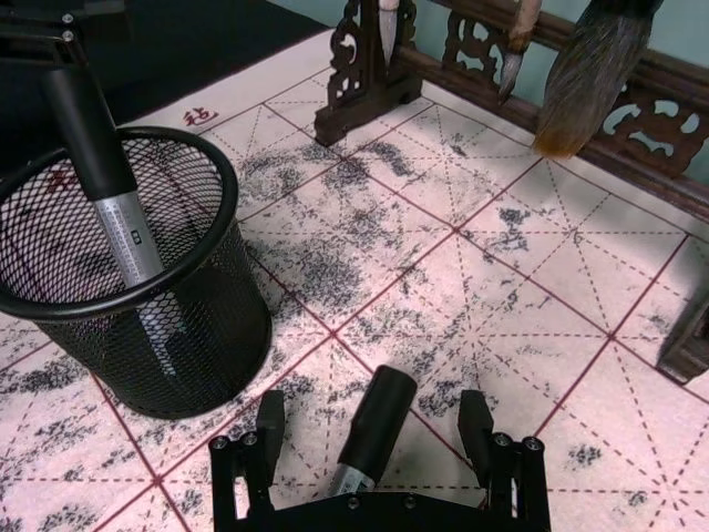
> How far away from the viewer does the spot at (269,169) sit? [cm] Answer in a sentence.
The camera is separated from the spot at (269,169) by 29.9 cm.
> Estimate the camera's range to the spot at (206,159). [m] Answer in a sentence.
The camera is separated from the spot at (206,159) by 0.170 m.
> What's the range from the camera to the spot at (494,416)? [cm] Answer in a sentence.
Relative to the camera, the spot at (494,416) sits at a depth of 19.4 cm.
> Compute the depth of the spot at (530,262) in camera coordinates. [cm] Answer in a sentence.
The spot at (530,262) lies at roughly 24.5 cm from the camera.
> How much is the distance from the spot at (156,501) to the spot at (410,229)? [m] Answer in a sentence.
distance from the spot at (156,501) to the spot at (410,229) is roughly 0.185 m
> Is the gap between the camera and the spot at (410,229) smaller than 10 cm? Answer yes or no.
no
